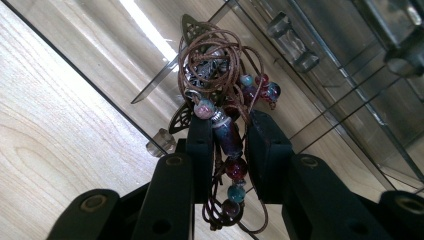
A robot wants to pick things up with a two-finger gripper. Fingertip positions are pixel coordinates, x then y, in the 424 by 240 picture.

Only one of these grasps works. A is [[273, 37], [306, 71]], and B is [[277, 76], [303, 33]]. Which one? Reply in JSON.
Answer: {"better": "B", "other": "finger_hits_object"}

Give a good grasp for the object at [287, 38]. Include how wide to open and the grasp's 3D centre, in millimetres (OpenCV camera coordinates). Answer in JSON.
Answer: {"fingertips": [[263, 66], [305, 27]], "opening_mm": 34, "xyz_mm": [45, -45, 134]}

